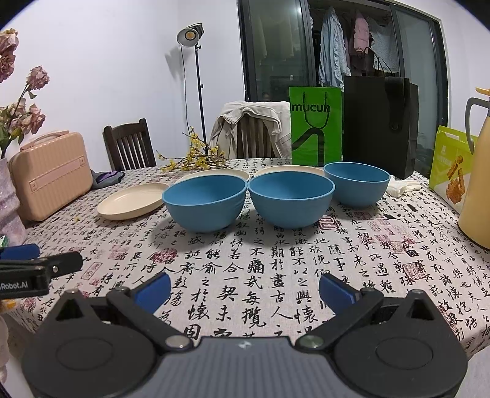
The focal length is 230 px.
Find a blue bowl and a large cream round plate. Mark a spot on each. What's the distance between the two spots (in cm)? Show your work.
Blue bowl: pixel (286, 210), depth ≈ 33.7 cm
Large cream round plate: pixel (131, 202), depth ≈ 55.9 cm
Offset across the image ≈ 36.9 cm
Depth offset = 55.9 - 33.7 = 22.2 cm
Straight-line distance = √(offset across the image² + depth offset²) = √(36.9² + 22.2²) = 43.1 cm
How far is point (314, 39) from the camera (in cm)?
208.1
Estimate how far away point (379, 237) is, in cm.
34.5
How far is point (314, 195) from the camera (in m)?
0.428
